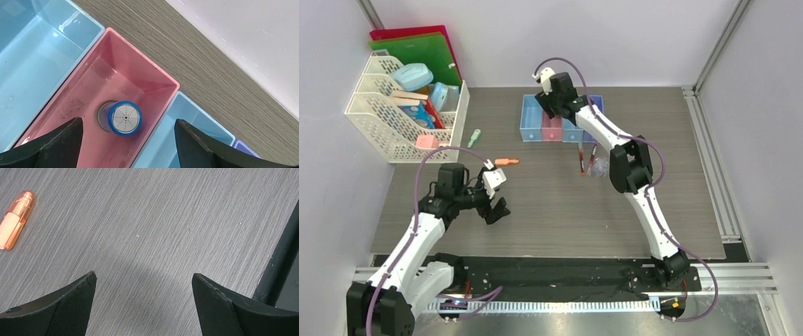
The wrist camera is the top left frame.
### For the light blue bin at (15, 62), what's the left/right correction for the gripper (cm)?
left 10.8

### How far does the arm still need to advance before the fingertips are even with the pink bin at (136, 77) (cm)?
6.6

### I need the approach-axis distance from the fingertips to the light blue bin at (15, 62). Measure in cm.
6.9

